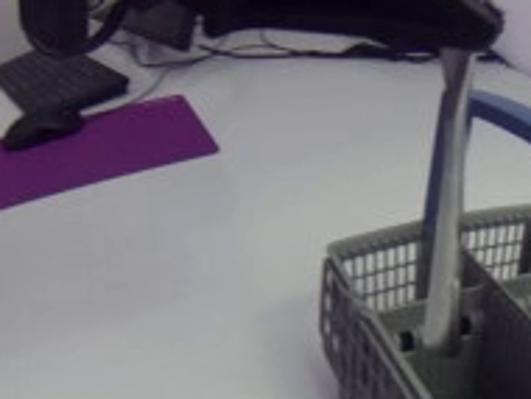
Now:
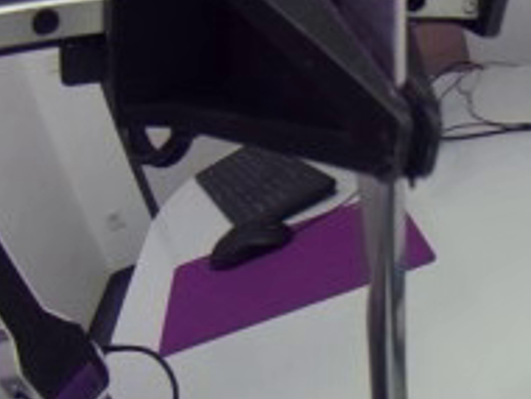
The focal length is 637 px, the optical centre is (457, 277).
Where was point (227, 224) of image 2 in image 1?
[19, 112]
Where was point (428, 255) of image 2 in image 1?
[213, 147]
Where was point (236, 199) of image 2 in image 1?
[29, 91]
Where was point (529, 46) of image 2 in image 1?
out of view
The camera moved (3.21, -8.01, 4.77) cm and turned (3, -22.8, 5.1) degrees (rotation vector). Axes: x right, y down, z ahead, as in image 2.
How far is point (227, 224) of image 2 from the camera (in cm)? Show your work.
In image 1: (19, 112)
Lens distortion: too large to triangulate
Depth ≈ 100.1 cm
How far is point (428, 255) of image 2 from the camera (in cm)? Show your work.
In image 1: (213, 147)
Lens distortion: too large to triangulate
Depth ≈ 76.0 cm
